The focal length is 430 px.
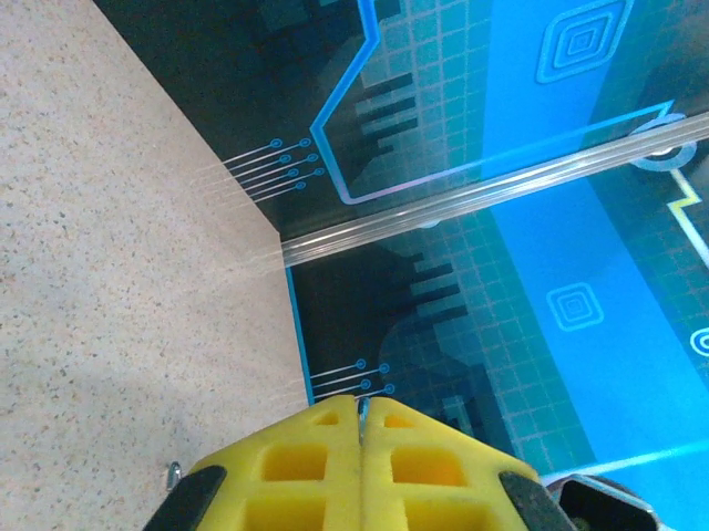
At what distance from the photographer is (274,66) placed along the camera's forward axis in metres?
0.518

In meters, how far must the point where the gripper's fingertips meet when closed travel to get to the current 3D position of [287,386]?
0.560

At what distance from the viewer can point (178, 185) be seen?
1.547 ft

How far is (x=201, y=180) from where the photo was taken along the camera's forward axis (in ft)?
1.752

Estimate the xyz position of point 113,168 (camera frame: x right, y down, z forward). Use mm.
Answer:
(-202, -81, 359)

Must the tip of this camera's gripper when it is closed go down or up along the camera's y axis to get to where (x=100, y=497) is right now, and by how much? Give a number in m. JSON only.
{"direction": "down", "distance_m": 0.101}

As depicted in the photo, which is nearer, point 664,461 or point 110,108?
point 110,108

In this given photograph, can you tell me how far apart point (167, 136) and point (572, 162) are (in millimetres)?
712

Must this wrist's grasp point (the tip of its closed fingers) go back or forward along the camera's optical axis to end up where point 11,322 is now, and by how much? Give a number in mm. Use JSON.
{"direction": "forward", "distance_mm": 133}

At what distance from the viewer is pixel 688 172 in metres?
0.782

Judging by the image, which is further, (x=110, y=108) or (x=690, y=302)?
(x=690, y=302)

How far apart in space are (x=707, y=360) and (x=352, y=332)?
0.569 meters

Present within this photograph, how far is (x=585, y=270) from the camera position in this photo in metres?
0.756

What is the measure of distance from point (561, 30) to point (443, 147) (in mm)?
233

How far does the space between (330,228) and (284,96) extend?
1.105 ft

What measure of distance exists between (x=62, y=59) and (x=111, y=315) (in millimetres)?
208

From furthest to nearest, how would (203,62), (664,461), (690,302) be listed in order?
(690,302), (664,461), (203,62)

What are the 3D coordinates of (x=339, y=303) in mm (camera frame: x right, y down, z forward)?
(-29, 75, 834)

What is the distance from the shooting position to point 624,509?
204 mm

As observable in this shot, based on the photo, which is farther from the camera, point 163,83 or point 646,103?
point 646,103

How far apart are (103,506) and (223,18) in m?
0.450

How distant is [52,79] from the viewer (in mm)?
316

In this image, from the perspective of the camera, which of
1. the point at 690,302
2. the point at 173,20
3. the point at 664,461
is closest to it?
the point at 173,20

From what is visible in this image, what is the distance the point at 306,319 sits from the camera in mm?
837

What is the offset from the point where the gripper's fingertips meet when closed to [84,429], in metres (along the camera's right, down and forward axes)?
(-0.160, 0.063, 0.158)

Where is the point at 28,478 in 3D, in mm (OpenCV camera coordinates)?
(-161, 105, 211)

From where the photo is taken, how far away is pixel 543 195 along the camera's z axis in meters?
0.827
